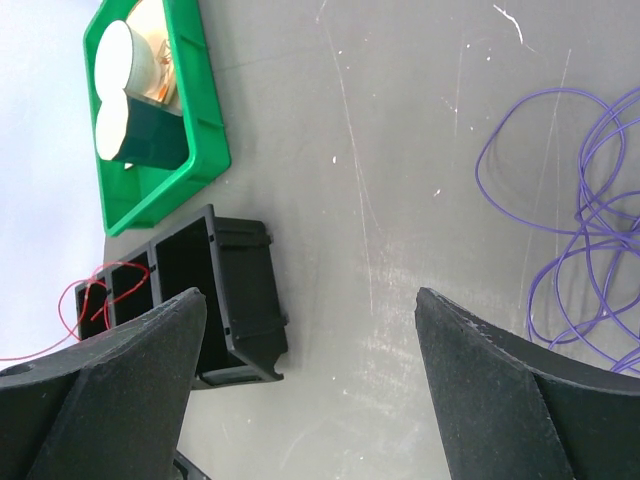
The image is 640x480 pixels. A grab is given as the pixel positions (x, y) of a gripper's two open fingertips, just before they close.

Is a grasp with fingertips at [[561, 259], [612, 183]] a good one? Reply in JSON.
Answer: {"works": true}

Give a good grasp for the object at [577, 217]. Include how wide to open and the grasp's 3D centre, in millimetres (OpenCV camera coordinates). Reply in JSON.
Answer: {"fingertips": [[553, 262], [625, 180]], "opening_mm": 63, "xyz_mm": [169, -13, 245]}

